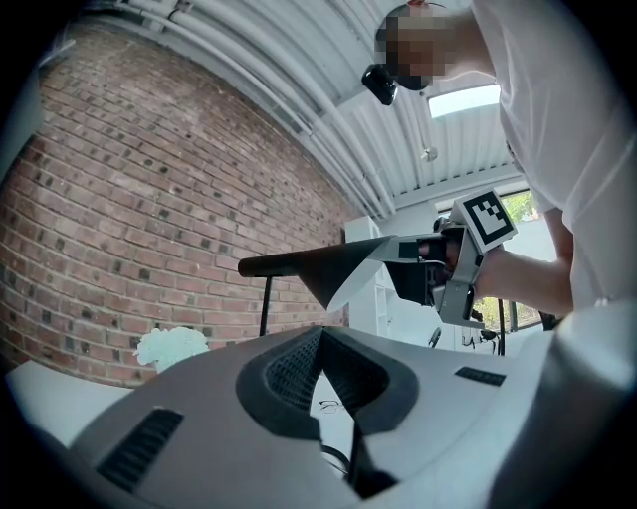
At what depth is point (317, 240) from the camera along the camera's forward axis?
1.184 metres

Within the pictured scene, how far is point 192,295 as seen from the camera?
458 mm

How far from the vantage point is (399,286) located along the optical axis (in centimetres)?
19.7

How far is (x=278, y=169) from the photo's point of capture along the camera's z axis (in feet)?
3.200

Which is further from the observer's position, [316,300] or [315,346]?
[316,300]

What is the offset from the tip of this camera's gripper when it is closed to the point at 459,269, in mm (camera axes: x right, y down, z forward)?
(141, -34, 18)

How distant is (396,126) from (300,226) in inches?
66.25

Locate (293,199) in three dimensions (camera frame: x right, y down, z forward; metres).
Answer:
(-0.202, -0.386, 1.046)

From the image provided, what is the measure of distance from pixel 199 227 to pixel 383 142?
211.4cm

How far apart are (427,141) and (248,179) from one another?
2.176 m

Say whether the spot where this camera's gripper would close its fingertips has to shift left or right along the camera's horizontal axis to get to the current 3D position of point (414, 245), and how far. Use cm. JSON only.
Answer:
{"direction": "right", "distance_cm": 9.7}

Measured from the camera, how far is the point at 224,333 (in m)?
0.520

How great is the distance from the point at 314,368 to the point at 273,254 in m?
0.779

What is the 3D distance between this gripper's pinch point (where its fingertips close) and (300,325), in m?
0.864

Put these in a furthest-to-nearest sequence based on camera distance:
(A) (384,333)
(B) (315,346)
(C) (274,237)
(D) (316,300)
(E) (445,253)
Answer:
(A) (384,333)
(D) (316,300)
(C) (274,237)
(E) (445,253)
(B) (315,346)

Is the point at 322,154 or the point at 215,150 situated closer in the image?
the point at 215,150

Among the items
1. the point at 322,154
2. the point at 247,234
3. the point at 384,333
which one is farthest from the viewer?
the point at 322,154

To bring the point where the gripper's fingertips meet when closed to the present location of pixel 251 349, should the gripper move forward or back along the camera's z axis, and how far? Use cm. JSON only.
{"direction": "back", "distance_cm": 3.9}

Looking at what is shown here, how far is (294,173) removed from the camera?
3.659ft

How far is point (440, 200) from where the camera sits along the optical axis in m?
2.046

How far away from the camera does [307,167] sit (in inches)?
51.06

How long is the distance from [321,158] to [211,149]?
3.899 feet

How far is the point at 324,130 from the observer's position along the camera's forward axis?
112.9 centimetres

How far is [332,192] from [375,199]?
755 mm

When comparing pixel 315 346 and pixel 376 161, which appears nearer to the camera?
pixel 315 346

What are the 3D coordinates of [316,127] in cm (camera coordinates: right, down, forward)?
(-4.5, -113.0, 113.0)

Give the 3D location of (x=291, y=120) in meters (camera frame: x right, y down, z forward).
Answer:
(-0.282, -1.250, 1.142)
